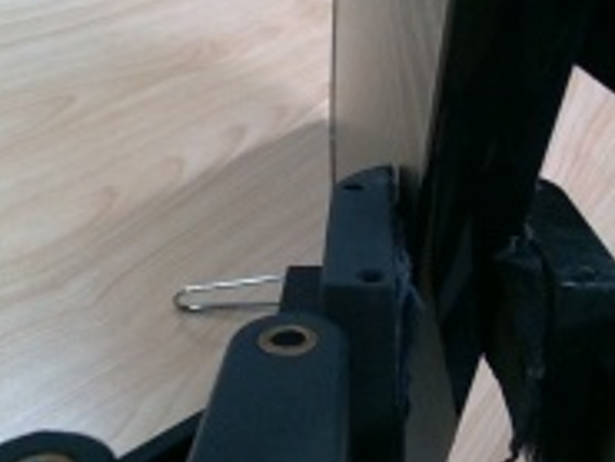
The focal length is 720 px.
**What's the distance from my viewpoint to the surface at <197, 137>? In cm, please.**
39.7 centimetres

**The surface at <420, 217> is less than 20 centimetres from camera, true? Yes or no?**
yes

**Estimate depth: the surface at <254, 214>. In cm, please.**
37.4 centimetres

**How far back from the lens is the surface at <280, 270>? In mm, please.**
355 millimetres

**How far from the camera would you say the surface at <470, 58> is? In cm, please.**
7.5 centimetres

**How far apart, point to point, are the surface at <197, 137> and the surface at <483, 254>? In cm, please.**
32.4 centimetres

